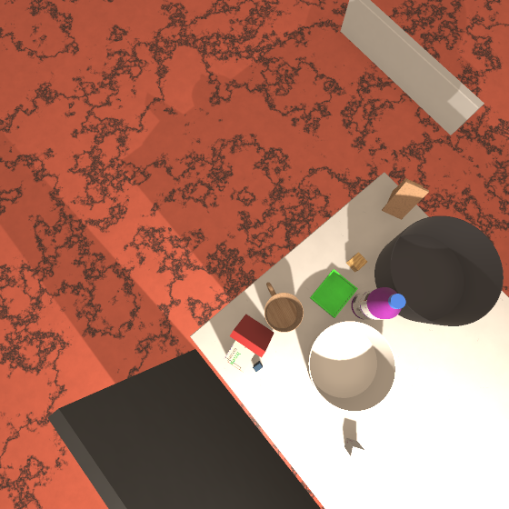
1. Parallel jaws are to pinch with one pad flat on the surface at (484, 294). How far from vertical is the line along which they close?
86 degrees
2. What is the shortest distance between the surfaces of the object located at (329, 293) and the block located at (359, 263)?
33 mm
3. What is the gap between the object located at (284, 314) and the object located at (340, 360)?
48 mm
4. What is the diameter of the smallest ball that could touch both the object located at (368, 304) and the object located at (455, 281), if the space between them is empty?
7 mm
